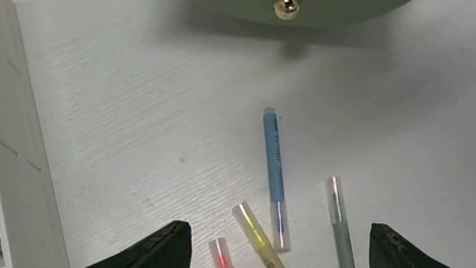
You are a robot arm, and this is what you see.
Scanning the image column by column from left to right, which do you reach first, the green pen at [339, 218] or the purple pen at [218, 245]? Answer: The purple pen
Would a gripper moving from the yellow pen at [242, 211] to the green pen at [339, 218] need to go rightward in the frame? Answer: Yes
